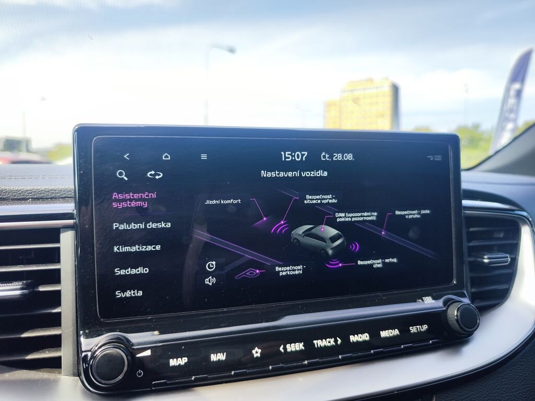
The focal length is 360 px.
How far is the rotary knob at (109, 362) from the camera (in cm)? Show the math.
Opposite edges: (110, 343), (110, 386)
Physical size ≈ 2.3 cm
Apparent size = 386 - 343 = 43 px
Depth = focal length * physical size / apparent size = 360 * 2.3 / 43 = 19.3 cm
